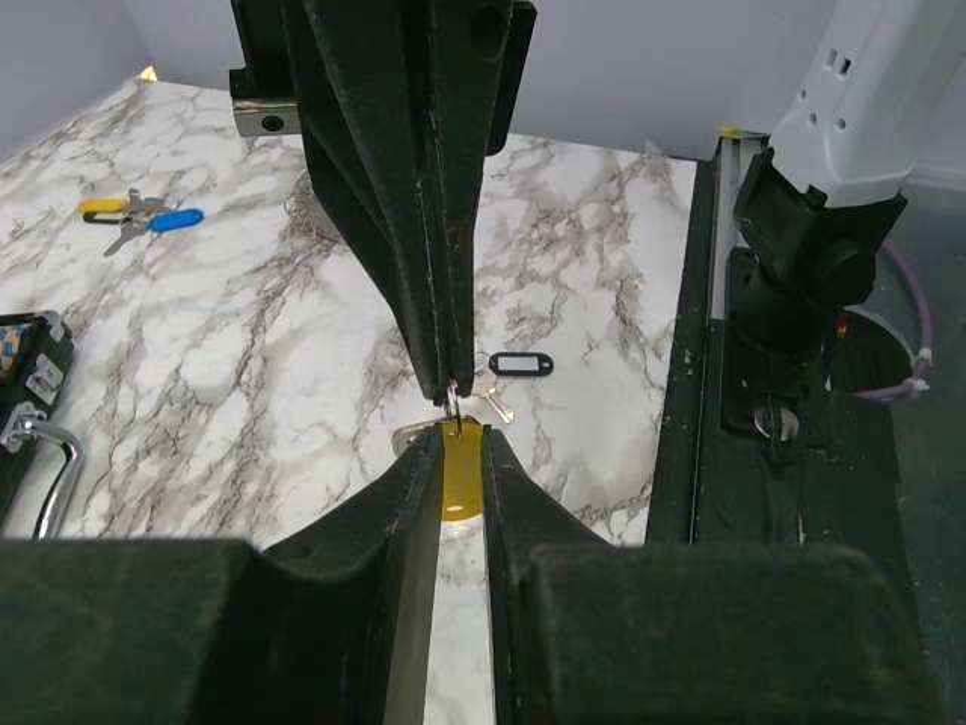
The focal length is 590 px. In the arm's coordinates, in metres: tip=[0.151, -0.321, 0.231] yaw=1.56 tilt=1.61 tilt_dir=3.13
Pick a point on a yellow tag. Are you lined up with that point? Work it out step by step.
Yellow tag: at (461, 449)
Going straight down, the gripper lands at: (461, 444)
Error right in the image ≈ -0.001 m
Error up in the image ≈ 0.000 m
Image right, in the arm's axes = (cos(yaw), sin(yaw)) = (cos(1.56), sin(1.56)) = (0.011, 1.000)
Image up, in the arm's axes = (-sin(yaw), cos(yaw)) = (-1.000, 0.011)
Move = error right × image right + error up × image up = -0.001 × (0.011, 1.000) + 0.000 × (-1.000, 0.011) = (0.000, -0.001) m
Goal = tip + move = (0.151, -0.321) + (0.000, -0.001) = (0.151, -0.322) m
Length of the move = √(0.000² + (-0.001)²) = 0.001 m
Lined up (within 0.02 m)? 0.001 < 0.02, so yes
